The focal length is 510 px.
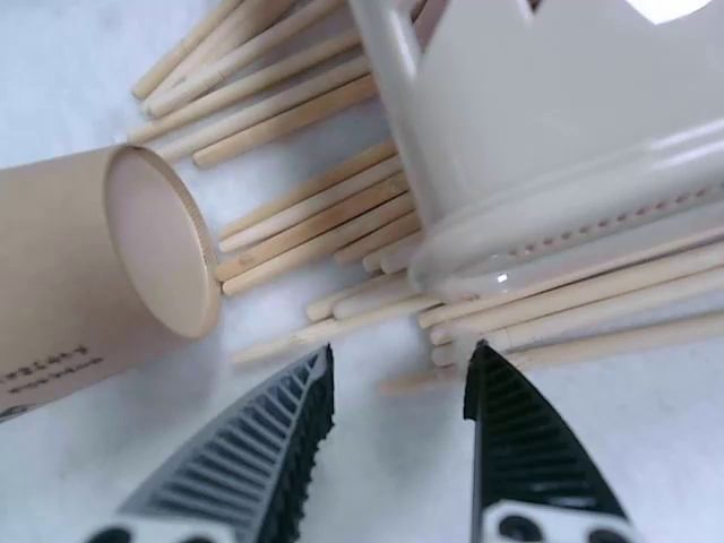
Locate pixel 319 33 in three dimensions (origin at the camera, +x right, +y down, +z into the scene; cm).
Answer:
(-1.4, -7.6, 16.1)

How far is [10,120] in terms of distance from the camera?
19.3 centimetres

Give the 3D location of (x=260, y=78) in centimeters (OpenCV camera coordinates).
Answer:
(-3.3, -6.3, 16.4)

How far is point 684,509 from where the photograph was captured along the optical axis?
4.96 inches

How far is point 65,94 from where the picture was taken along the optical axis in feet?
0.611

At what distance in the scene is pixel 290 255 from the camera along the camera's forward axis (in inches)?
6.12

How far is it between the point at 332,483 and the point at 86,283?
86 millimetres

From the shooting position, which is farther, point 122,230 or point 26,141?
point 26,141

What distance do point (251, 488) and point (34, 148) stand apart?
16.3cm

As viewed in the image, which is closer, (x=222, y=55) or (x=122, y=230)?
(x=122, y=230)

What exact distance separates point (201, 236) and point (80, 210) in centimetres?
4.4

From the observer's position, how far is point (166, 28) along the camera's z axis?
0.177 meters

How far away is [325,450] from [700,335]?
105 millimetres

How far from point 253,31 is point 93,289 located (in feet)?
0.336

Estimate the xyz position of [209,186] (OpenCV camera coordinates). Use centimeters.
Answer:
(-5.0, -2.9, 16.8)

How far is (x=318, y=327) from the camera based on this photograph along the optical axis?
0.153 meters

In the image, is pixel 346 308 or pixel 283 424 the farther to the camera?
pixel 346 308

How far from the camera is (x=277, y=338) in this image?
157 millimetres

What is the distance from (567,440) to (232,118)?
134mm

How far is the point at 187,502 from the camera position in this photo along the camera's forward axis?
0.085 m

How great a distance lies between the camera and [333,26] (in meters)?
0.158
